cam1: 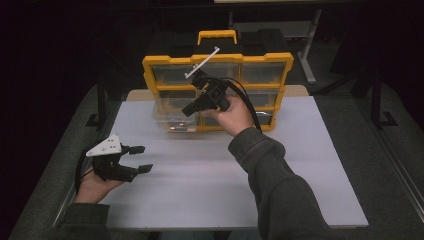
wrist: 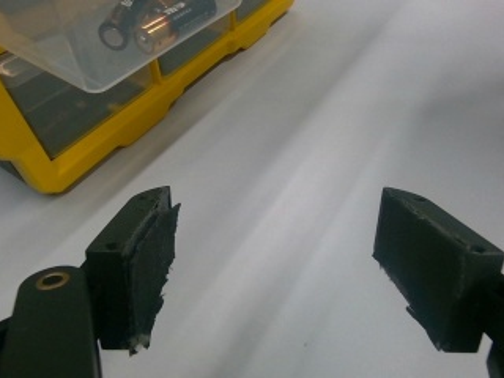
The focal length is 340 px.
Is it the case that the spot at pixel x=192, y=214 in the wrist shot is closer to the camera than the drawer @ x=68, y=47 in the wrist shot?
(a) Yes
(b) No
b
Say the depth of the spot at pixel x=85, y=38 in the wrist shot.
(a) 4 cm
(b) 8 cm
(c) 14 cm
c
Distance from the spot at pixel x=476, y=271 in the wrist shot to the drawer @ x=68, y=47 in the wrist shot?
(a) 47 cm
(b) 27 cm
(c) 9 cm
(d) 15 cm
d
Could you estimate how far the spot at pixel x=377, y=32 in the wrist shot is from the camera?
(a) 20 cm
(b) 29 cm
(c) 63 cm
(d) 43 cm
d
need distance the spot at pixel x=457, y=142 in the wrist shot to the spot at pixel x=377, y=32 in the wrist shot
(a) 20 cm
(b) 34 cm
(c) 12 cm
a
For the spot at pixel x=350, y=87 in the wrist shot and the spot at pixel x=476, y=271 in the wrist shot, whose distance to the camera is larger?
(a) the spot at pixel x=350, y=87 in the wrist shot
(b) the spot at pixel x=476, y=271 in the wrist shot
a
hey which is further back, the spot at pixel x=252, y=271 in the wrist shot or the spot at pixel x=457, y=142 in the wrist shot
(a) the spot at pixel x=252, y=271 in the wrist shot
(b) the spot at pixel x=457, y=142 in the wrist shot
b
